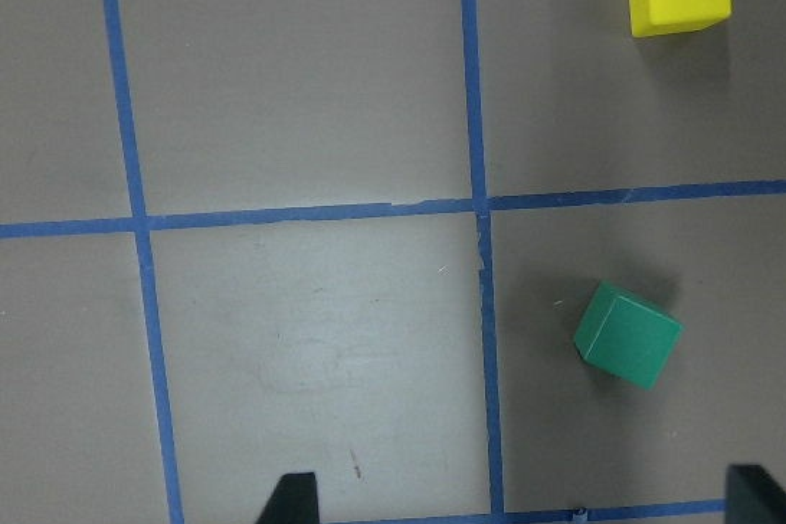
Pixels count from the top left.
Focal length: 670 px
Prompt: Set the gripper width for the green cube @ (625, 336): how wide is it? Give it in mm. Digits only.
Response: 63

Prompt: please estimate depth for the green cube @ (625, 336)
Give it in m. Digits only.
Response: 0.434

